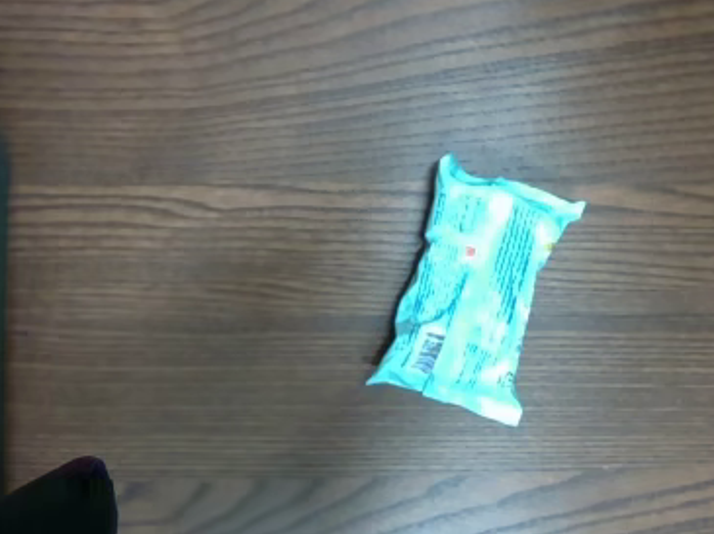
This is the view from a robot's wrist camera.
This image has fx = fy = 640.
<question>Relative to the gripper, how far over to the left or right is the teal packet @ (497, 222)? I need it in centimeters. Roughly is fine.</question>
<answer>3 cm right</answer>
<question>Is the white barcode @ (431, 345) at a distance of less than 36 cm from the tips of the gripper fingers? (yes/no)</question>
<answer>yes</answer>
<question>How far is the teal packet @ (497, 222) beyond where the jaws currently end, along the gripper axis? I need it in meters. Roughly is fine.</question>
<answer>0.23 m</answer>
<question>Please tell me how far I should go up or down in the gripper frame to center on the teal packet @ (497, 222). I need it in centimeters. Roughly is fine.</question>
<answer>5 cm down</answer>
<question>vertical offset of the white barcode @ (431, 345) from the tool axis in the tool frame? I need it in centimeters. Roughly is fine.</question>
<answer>11 cm down</answer>
